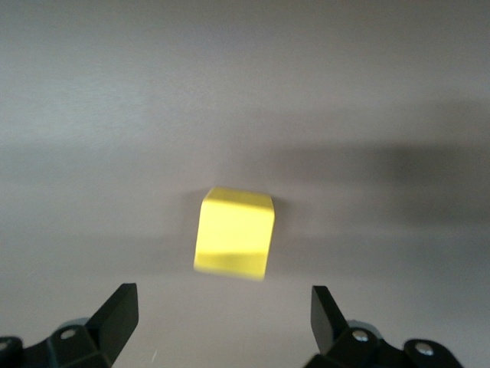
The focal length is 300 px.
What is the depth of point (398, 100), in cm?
22.4
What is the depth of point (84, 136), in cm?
23.5
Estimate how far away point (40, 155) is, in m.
0.239
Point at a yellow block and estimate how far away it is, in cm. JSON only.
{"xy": [237, 218], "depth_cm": 19.3}
